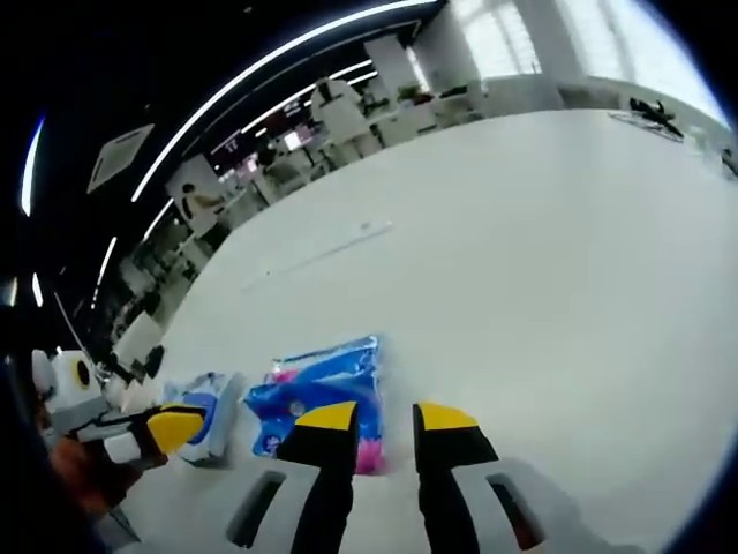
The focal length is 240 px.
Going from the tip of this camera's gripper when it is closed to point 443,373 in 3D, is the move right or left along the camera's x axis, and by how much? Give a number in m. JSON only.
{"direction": "right", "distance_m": 0.035}

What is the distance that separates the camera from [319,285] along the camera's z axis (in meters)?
0.316

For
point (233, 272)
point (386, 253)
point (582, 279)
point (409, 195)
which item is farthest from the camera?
point (233, 272)

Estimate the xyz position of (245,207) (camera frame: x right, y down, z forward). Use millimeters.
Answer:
(-1534, -914, 2357)

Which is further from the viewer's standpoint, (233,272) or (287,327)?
(233,272)

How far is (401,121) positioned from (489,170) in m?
2.730

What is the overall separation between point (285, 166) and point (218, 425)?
2639 millimetres

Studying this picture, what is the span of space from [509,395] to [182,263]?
176.97 inches

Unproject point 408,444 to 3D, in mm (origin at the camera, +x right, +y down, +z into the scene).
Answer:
(19, 105, 138)

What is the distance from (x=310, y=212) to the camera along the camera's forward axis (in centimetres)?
56.7

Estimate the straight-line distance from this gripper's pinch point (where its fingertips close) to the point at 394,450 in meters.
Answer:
0.056

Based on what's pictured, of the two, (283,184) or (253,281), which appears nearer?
(253,281)

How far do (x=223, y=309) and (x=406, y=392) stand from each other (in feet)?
1.337

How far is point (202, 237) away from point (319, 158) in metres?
1.859

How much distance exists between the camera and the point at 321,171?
2493mm

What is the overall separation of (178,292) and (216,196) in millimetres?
1890

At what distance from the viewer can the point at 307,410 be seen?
17.6 centimetres

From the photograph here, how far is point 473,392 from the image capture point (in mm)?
146

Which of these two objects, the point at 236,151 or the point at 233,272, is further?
the point at 236,151

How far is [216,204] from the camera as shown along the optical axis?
2.449 metres

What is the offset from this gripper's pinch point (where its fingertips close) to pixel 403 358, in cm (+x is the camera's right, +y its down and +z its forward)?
(0.7, 0.1, 6.2)

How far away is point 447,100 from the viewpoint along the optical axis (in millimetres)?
2346

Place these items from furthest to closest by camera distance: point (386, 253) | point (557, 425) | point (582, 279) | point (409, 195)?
point (409, 195) → point (386, 253) → point (582, 279) → point (557, 425)

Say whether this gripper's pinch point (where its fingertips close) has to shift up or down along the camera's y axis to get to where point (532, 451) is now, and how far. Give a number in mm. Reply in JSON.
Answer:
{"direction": "down", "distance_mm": 43}

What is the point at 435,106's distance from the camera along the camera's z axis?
7.927 ft

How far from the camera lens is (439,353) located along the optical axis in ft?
0.590

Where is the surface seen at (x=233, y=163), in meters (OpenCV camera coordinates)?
(-2.008, -1.702, 2.579)
